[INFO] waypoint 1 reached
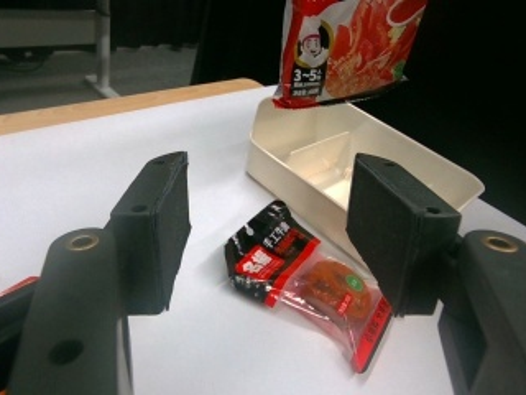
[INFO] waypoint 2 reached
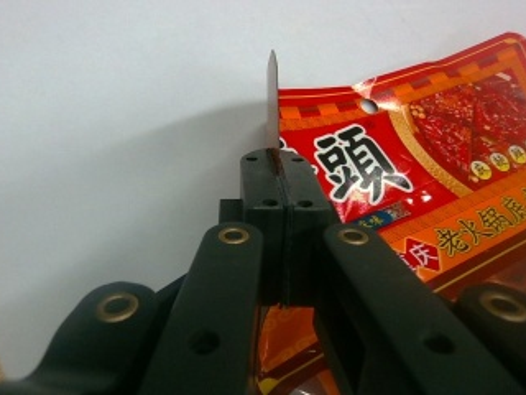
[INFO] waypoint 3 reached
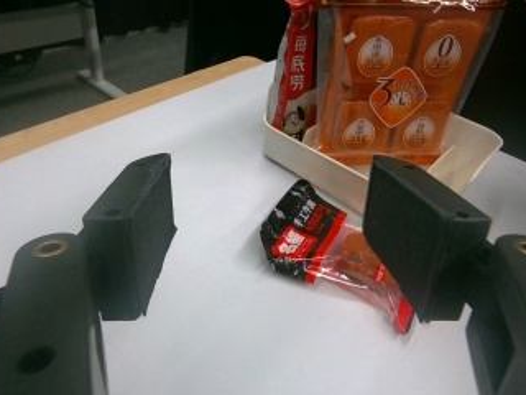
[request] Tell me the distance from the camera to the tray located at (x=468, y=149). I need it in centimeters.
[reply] 42
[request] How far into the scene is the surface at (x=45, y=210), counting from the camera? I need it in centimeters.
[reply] 33
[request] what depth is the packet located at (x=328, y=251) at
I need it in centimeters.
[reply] 33
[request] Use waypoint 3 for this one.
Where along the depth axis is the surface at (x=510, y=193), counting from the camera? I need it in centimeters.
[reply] 48
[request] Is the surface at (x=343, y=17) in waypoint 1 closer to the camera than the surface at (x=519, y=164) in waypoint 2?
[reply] no
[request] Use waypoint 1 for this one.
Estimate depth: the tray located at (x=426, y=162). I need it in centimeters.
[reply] 42
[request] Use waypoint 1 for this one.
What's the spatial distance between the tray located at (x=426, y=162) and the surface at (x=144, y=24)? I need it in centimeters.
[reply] 241
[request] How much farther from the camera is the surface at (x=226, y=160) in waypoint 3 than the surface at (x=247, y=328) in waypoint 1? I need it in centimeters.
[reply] 16
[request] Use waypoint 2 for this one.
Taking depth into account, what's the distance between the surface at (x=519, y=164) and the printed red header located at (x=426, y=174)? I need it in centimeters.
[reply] 4
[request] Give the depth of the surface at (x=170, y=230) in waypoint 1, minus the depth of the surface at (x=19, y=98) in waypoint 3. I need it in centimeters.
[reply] -157
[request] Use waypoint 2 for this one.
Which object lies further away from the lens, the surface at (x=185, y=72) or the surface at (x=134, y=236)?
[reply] surface at (x=185, y=72)
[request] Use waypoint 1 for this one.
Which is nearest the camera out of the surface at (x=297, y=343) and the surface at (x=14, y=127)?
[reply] surface at (x=297, y=343)
